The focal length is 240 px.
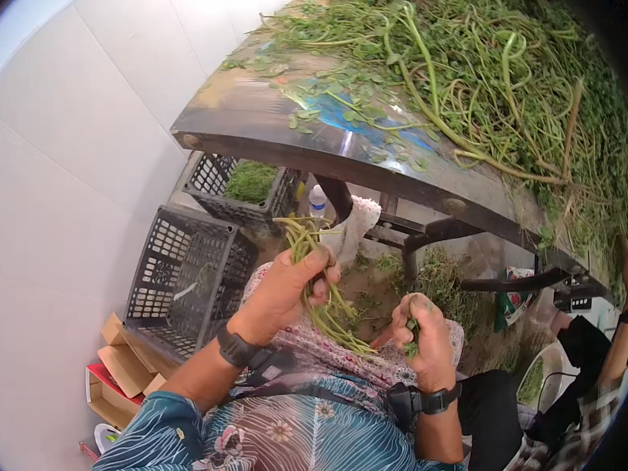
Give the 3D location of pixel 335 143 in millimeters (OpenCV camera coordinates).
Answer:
(24, -96, 242)

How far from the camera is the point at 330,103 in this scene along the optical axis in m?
0.261

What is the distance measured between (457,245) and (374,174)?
95.9 centimetres

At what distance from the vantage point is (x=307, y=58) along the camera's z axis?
0.293 meters

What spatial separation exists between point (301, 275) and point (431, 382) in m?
0.232

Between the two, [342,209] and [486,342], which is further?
[486,342]

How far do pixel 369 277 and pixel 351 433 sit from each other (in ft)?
2.427

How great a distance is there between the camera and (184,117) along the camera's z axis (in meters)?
0.265

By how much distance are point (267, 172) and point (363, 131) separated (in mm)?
817

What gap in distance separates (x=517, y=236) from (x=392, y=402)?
0.276 metres

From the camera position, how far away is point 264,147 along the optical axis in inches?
10.13

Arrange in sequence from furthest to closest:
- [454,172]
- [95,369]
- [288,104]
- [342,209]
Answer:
[95,369] → [342,209] → [288,104] → [454,172]

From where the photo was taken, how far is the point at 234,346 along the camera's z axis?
24.2 centimetres

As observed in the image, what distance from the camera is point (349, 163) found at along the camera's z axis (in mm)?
242

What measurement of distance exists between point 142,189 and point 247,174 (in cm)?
52.2

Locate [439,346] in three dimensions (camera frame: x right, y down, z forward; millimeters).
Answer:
(161, 136, 250)

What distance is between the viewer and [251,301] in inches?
10.00

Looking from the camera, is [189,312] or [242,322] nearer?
[242,322]

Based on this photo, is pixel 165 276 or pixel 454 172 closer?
pixel 454 172

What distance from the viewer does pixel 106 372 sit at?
0.597m

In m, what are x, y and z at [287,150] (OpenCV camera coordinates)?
(-0.028, -0.094, 0.253)

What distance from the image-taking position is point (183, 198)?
3.507 feet

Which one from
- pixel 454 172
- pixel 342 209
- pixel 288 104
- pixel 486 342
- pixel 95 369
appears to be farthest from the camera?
pixel 486 342
